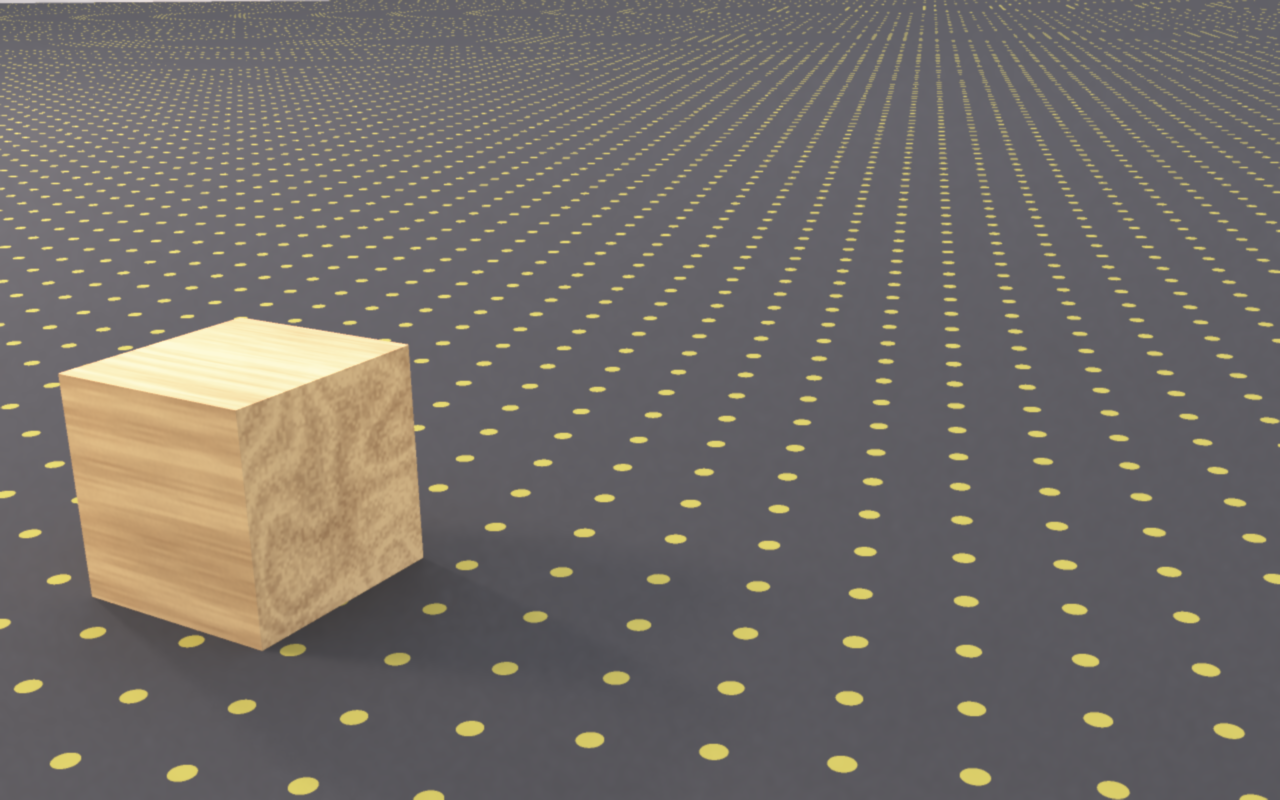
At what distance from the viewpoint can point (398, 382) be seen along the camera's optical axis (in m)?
0.244

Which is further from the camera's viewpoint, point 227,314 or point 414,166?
point 414,166

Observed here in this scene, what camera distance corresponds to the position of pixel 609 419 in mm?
331

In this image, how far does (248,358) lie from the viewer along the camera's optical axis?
238 millimetres

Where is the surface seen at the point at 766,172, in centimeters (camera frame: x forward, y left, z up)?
(68.1, -6.2, 11.1)

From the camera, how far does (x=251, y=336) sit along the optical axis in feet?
0.826

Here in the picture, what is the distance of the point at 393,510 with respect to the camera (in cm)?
24.8

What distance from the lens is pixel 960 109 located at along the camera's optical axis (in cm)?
92.0

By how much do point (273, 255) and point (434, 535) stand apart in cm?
27.7

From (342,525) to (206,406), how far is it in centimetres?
3.4

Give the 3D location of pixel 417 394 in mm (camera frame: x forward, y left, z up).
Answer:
(352, 56, 1)

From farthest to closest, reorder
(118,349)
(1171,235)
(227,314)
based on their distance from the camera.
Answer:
(1171,235) > (227,314) > (118,349)

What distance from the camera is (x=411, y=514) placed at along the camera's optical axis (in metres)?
0.253

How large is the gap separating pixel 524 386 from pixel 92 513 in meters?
0.137

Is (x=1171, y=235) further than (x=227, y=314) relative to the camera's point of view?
Yes

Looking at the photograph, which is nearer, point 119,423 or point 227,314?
point 119,423

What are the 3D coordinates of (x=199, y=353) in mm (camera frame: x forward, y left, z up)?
(242, 76, 8)

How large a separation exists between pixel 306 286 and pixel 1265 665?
1.102ft

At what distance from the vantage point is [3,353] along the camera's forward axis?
0.394 m

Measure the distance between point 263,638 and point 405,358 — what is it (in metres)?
0.054

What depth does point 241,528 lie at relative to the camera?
0.218 meters

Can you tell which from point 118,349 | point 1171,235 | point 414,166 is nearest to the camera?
point 118,349

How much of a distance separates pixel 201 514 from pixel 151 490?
0.037 feet
